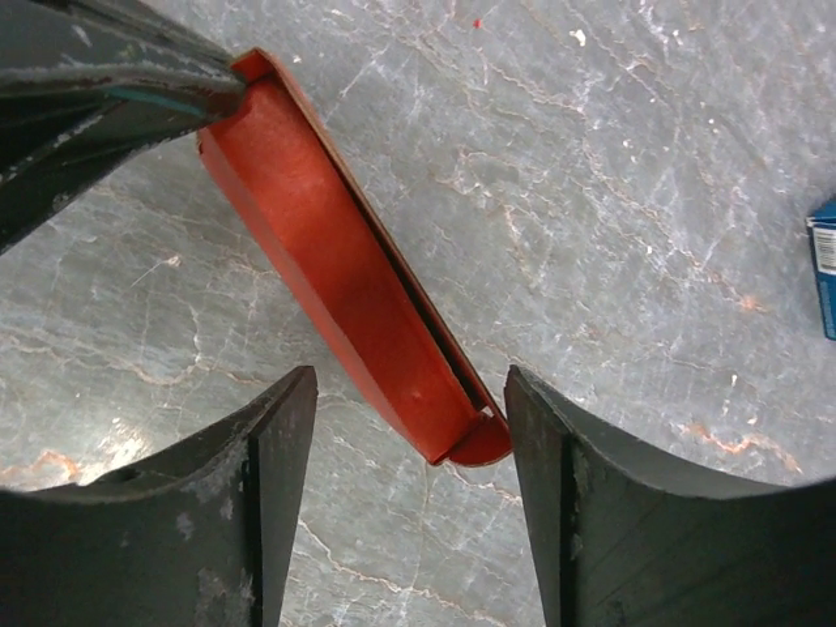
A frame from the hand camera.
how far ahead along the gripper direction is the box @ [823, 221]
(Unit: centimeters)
21 cm

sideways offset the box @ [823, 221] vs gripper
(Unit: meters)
0.31 m right

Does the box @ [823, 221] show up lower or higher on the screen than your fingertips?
higher

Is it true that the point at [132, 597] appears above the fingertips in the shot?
no

